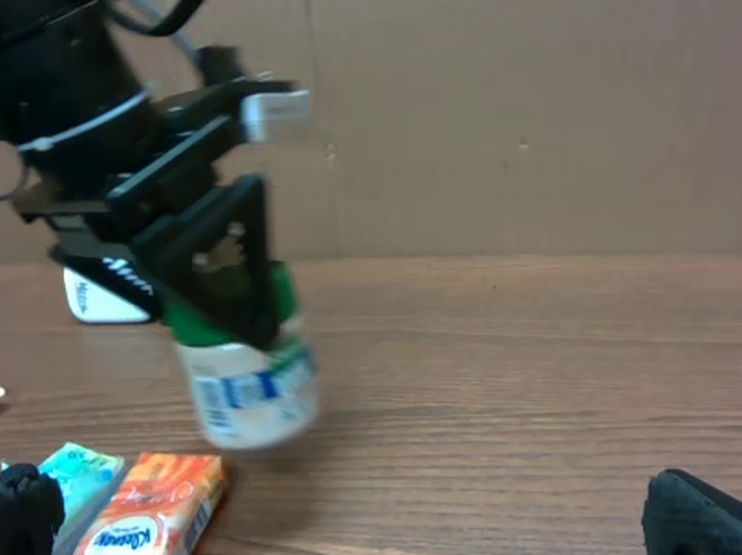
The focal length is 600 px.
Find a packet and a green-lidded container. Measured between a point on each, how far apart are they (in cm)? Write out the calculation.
Packet: at (137, 544), depth ≈ 28.9 cm
Green-lidded container: at (251, 384), depth ≈ 27.9 cm
Difference in the image plane ≈ 10.0 cm
Depth difference = 28.9 − 27.9 = 1.0 cm
Total distance = √(difference in the image plane² + depth difference²) = √(10.0² + 1.0²) = 10.0 cm
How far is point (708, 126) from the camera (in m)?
0.53
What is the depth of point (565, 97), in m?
0.55
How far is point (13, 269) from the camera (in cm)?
73.3
